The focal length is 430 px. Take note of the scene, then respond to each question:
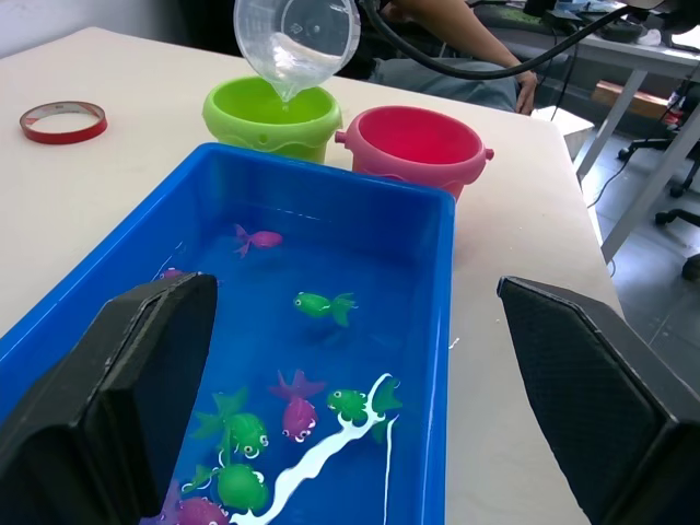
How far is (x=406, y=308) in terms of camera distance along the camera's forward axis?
1.013 ft

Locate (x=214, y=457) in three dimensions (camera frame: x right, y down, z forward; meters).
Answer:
(-0.066, 0.097, 0.212)

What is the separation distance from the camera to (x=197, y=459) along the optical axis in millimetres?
210

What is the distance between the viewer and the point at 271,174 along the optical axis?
1.085 ft

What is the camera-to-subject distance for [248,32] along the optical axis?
1.178 feet

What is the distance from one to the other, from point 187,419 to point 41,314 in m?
0.163

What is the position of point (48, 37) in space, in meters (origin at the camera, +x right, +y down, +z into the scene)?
(-0.455, -0.341, 0.645)

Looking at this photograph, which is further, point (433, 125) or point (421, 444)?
point (433, 125)

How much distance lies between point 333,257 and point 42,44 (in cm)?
63.6

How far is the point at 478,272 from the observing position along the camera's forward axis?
36.7 centimetres

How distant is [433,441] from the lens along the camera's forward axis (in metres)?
0.176

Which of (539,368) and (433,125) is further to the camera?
(433,125)

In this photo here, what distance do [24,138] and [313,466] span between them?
0.489 m

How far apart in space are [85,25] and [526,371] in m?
0.878

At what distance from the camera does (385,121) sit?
386mm

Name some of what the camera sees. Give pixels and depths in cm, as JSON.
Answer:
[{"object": "seated person", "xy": [461, 28], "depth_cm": 89.9}]

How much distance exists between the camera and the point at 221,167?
1.081 ft

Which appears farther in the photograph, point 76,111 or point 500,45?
point 500,45
